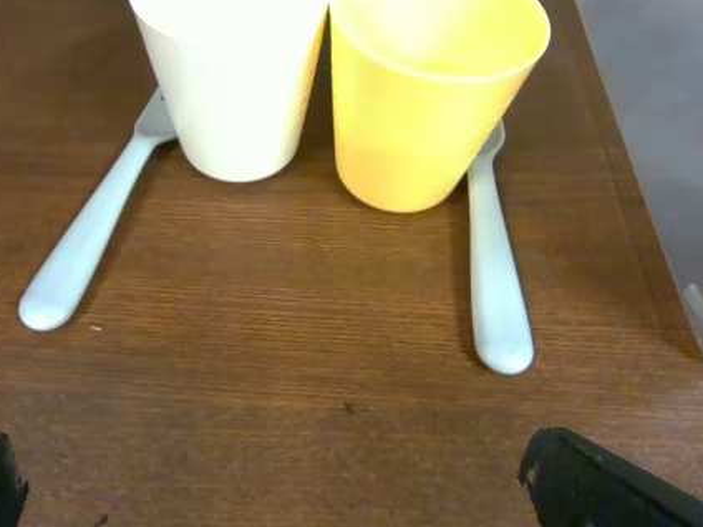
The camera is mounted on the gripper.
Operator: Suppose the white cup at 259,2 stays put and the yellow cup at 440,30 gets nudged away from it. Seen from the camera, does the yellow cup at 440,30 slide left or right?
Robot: right
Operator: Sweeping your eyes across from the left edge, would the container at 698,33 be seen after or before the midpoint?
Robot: after
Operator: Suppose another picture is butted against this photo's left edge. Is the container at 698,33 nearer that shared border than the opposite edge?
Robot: no
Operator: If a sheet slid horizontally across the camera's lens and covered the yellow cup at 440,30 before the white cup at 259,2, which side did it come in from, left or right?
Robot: right
